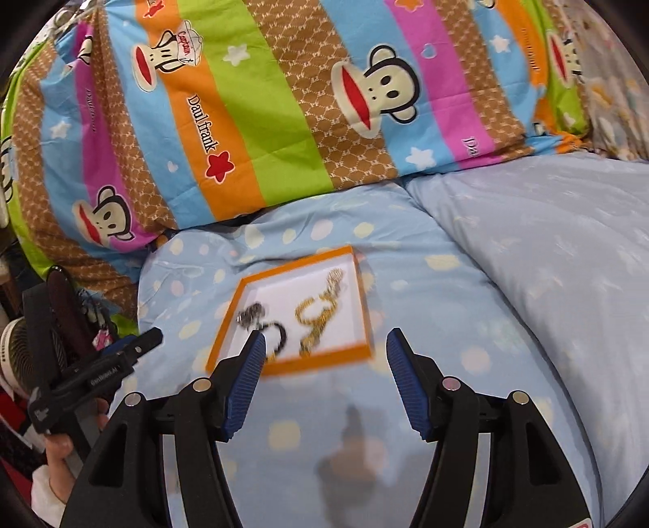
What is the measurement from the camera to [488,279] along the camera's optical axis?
10.63 inches

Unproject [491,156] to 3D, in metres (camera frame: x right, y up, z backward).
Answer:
(0.401, 0.281, -0.464)

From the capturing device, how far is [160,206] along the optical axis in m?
0.54

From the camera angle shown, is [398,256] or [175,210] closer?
[398,256]

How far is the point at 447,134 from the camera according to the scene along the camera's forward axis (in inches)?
18.22

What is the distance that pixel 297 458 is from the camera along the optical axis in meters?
0.18

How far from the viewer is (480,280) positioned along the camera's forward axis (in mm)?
273

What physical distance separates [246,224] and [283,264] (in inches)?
9.22

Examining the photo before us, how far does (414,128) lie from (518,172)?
25.8 cm

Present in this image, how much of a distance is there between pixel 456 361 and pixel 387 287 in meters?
0.15

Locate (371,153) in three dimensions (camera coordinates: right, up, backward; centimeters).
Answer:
(9.9, 25.9, -49.7)

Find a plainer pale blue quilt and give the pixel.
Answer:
(548, 244)

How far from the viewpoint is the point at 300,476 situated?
163 millimetres

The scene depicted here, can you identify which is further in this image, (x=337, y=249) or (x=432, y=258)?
(x=337, y=249)

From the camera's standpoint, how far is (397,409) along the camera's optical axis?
0.19 meters

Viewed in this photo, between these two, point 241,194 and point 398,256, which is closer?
point 398,256

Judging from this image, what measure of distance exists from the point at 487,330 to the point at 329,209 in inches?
13.54

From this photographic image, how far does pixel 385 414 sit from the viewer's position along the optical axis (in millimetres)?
194
